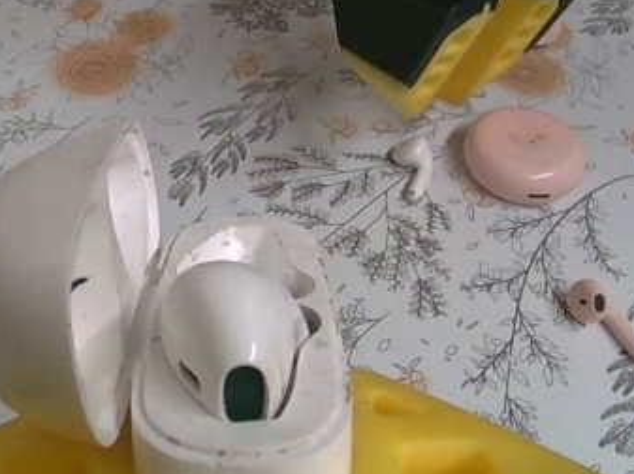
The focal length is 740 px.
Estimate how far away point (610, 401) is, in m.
0.24
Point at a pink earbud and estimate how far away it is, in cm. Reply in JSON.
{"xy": [587, 303], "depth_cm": 26.2}
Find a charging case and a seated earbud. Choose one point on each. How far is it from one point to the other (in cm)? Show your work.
Charging case: pixel (61, 266), depth ≈ 6.4 cm
Seated earbud: pixel (232, 326), depth ≈ 6.4 cm
Offset across the image ≈ 1.6 cm
Depth offset = 6.4 - 6.4 = 0.0 cm
Distance = √(offset across the image² + depth offset²) = √(1.6² + 0.0²) = 1.6 cm
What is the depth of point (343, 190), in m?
0.32
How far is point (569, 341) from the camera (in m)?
0.26
